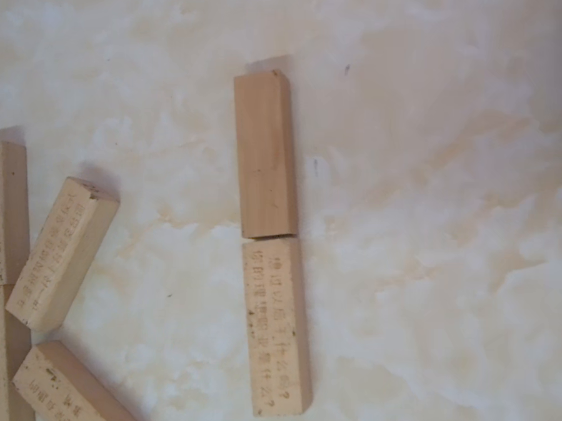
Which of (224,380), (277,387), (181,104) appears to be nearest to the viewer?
(277,387)

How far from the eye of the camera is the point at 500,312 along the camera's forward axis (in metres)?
0.17

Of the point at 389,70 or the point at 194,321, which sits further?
the point at 194,321

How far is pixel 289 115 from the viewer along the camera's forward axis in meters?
0.22

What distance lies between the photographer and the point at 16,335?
26.1 centimetres

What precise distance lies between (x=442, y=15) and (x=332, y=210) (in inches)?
4.06

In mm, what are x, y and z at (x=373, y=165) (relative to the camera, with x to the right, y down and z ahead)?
(46, -20, 201)

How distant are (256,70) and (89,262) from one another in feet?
0.44

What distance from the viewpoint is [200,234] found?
23.4 centimetres

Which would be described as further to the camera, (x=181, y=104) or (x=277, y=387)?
(x=181, y=104)

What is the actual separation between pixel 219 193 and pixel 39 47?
0.489 feet

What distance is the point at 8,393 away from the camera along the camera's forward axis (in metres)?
0.25

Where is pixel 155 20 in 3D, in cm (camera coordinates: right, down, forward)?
(-6.7, -9.9, 25.8)

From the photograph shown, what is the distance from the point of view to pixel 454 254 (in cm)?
18.2

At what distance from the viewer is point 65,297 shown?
253mm

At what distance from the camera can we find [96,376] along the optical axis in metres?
0.25

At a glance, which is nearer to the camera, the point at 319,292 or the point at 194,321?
the point at 319,292

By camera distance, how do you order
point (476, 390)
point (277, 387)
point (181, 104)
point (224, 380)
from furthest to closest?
1. point (181, 104)
2. point (224, 380)
3. point (277, 387)
4. point (476, 390)

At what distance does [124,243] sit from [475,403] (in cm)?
19.7

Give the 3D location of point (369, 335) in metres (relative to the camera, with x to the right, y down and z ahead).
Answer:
(0.043, 0.055, 0.194)

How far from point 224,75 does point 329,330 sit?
137 millimetres

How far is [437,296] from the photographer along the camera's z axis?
0.602 feet

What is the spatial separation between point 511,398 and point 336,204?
11.5 centimetres
